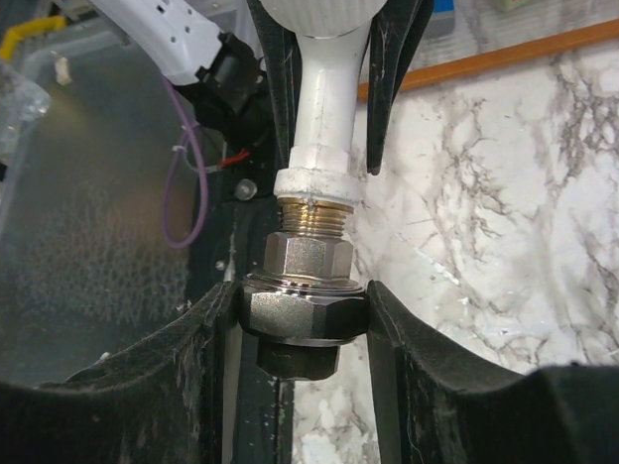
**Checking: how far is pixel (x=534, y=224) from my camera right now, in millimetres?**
It's 426 mm away.

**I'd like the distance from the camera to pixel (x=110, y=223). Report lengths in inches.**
24.2 in or so.

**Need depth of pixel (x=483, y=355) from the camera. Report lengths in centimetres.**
The camera is 39.8 cm from pixel (x=483, y=355).

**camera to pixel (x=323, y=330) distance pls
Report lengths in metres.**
That's 0.119 m.

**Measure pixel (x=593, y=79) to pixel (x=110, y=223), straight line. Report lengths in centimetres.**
approx 63.2 cm

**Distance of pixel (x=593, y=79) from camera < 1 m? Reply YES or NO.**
YES.

